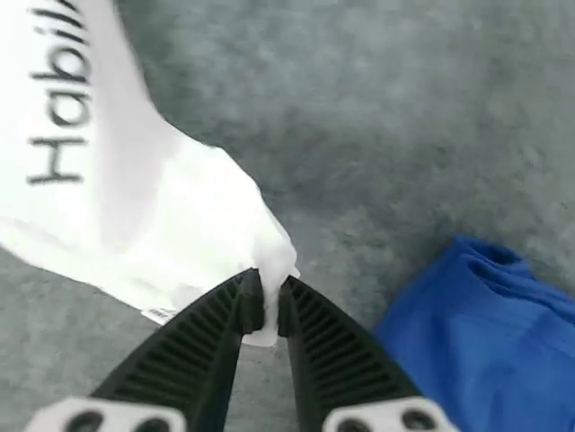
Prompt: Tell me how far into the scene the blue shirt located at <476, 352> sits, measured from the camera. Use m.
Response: ~0.220 m.

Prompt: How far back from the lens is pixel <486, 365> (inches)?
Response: ~8.9 in.

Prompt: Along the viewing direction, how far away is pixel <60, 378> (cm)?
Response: ~21.2 cm.

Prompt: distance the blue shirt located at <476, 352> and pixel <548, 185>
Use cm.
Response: ~10.2 cm.

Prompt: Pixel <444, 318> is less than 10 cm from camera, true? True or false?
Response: False.

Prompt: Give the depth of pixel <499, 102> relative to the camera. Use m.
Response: ~0.217 m.

